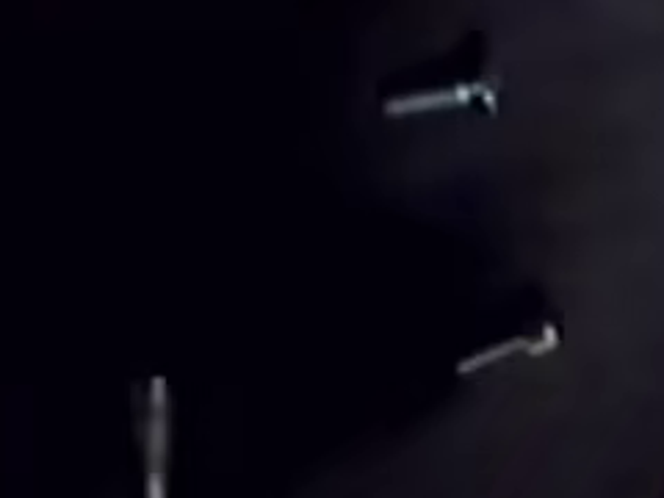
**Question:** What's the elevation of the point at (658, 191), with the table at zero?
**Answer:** 0.00 m

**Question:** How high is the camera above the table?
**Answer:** 0.16 m

